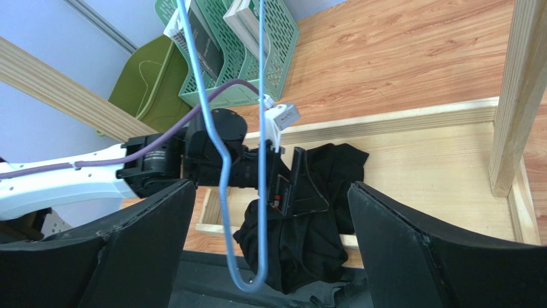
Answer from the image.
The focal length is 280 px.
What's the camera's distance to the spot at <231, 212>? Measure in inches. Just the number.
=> 25.1
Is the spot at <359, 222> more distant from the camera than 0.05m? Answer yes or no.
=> yes
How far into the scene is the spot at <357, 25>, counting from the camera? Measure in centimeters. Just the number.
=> 70.8
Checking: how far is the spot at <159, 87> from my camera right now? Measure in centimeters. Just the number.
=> 79.5
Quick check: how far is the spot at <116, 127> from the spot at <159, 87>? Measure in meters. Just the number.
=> 0.383
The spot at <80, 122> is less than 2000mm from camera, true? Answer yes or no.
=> yes
